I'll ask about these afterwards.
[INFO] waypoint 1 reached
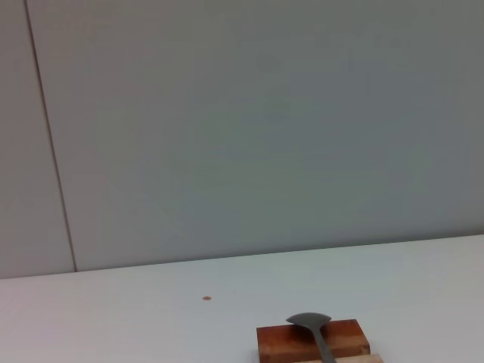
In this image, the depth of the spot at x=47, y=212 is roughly 44.6 centimeters.
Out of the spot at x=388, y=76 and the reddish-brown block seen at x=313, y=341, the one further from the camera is the spot at x=388, y=76.
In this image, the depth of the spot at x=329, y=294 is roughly 35.7 centimeters.
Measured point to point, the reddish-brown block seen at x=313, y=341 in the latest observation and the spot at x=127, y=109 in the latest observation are 26.7 centimeters apart.
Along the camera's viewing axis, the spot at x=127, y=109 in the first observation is 42.0 centimeters out.
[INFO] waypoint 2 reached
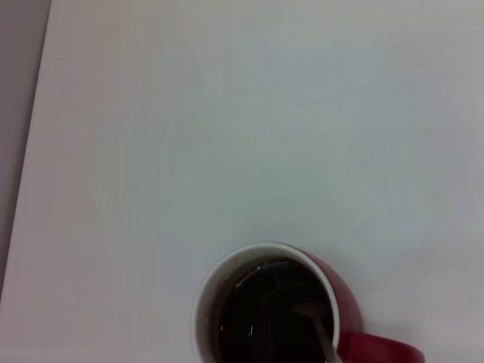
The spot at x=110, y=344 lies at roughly 34.4 centimeters from the camera.
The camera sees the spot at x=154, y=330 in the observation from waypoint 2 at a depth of 33.7 centimeters.
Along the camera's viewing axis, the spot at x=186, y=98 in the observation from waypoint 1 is 41.9 centimeters out.
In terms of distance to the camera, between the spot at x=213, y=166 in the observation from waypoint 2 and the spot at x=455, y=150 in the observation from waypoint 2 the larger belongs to the spot at x=213, y=166 in the observation from waypoint 2.
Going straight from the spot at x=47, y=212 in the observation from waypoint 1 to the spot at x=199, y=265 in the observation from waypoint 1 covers 15.5 centimeters.
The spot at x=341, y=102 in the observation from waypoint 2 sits 35.4 centimeters from the camera.
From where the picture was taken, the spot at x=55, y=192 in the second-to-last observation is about 44.0 centimeters away.
